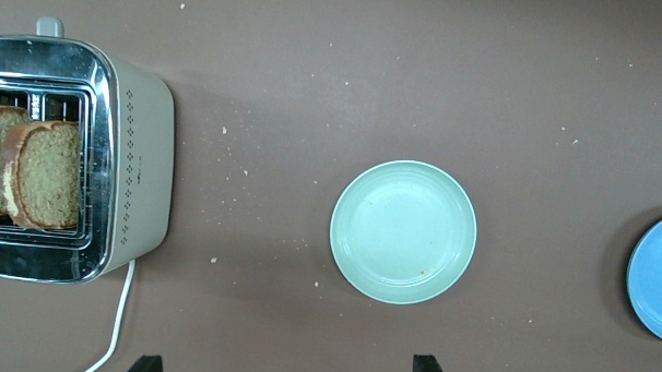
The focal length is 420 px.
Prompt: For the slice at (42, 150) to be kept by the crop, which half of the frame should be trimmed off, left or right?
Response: right

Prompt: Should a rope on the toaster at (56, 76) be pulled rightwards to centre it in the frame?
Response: yes

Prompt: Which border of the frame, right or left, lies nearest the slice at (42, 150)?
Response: left

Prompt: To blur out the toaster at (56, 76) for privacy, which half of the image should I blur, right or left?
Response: left

